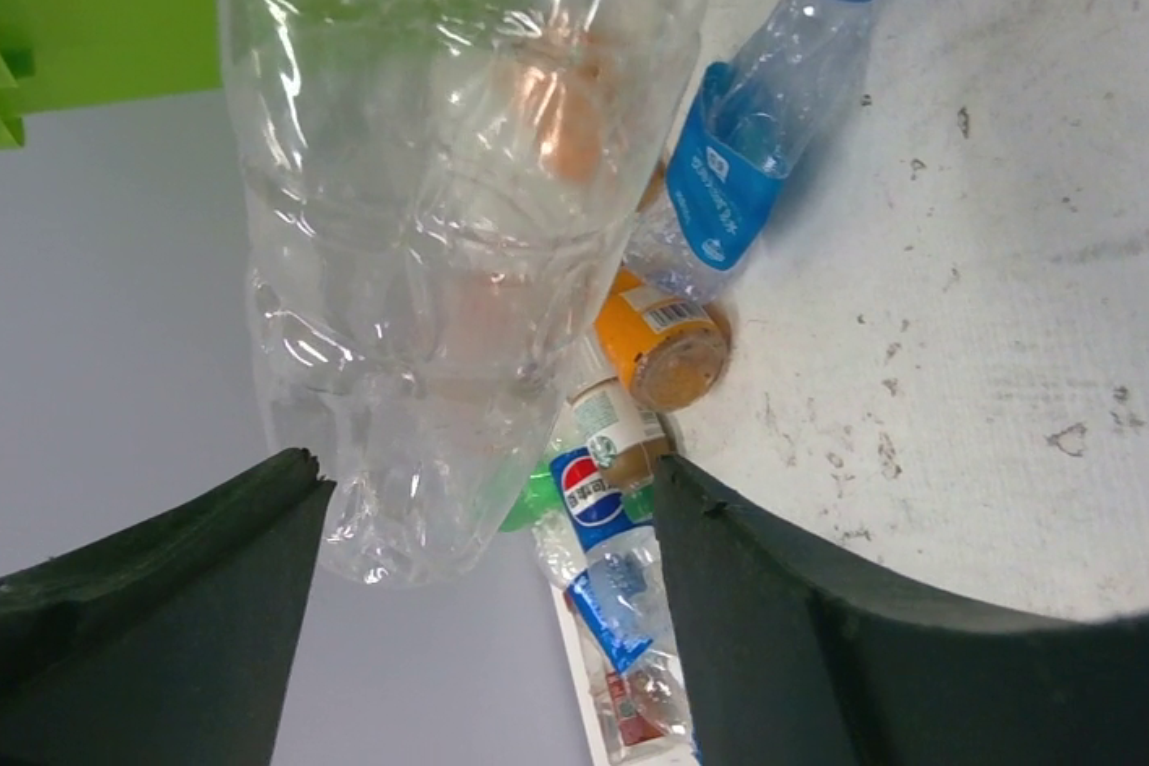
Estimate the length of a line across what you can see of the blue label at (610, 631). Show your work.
Actual size ≈ 7.6 cm
Edge pixels: (568, 587), (636, 658)
Size in pixels = √((636 - 568)² + (658 - 587)²) = 98 px
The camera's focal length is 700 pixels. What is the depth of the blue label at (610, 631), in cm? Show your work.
Depth = focal length · actual size / size in pixels = 700 · 7.6 / 98 = 54.3 cm
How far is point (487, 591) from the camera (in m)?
0.745
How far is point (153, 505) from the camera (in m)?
0.635
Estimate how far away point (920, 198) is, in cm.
28.0
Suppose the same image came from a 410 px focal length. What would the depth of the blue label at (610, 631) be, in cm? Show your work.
Depth = focal length · actual size / size in pixels = 410 · 7.6 / 98 = 31.8 cm
